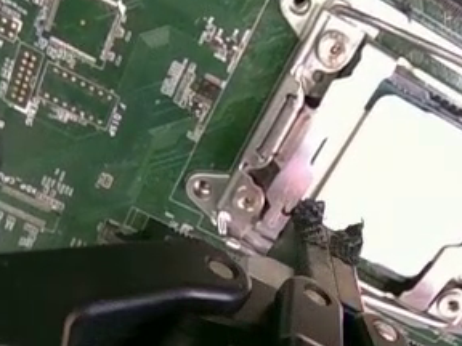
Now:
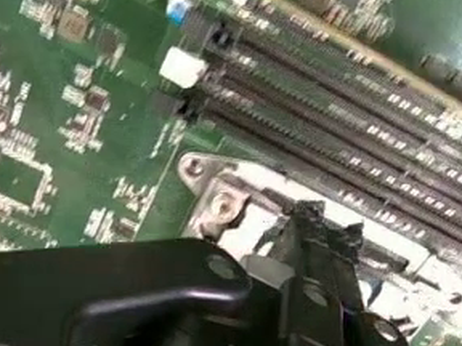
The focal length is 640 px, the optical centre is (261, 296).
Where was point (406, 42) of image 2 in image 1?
out of view
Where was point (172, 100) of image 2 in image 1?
out of view
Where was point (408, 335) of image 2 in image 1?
out of view
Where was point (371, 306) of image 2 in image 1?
out of view
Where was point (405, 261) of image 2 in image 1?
out of view
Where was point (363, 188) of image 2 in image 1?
out of view
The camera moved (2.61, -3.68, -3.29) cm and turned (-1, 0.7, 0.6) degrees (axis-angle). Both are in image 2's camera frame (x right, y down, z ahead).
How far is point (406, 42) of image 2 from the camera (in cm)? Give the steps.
Match in image 1: out of view, so can't triangulate
Depth by eye ≈ 16.6 cm
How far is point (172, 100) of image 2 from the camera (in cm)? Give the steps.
Match in image 1: out of view, so can't triangulate
Depth by eye ≈ 15.7 cm
